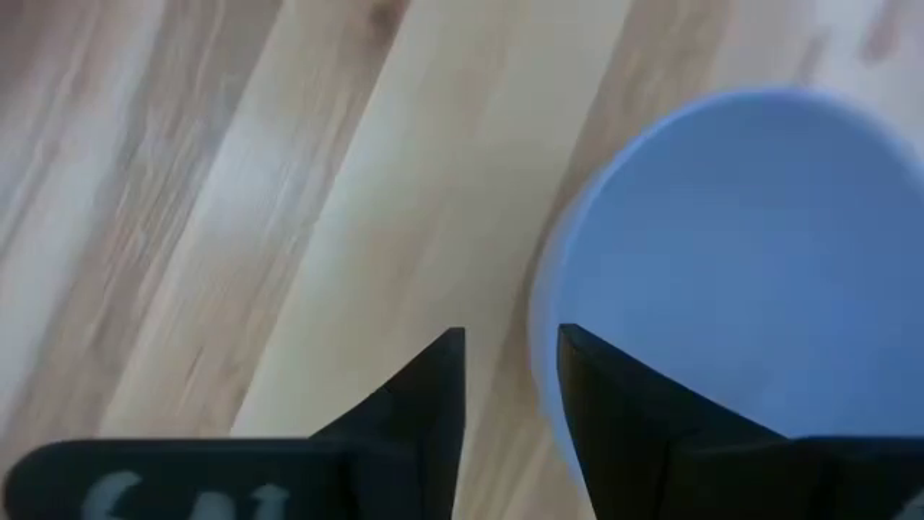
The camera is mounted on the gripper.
The light blue bowl at 732,254 lies roughly 15.1 cm from the fingertips.
